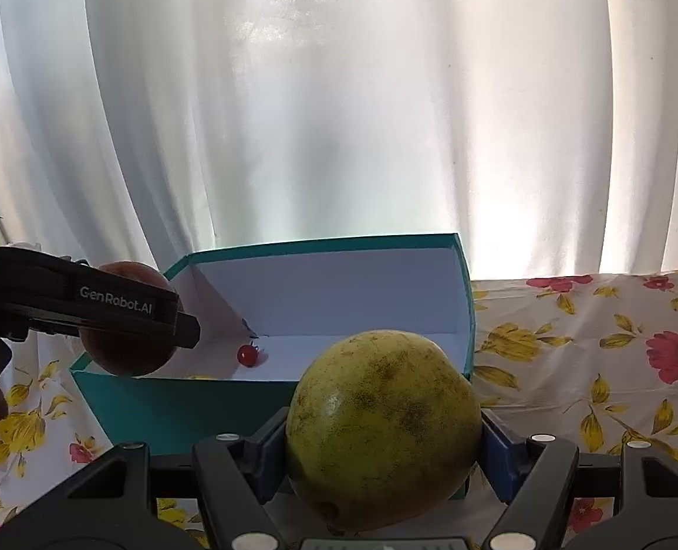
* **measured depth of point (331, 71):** 44.1 centimeters.
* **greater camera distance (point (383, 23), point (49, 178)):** Point (49, 178).
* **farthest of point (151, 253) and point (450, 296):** Point (151, 253).
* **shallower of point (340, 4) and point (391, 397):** Point (391, 397).
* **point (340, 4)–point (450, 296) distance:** 32.8 centimeters.
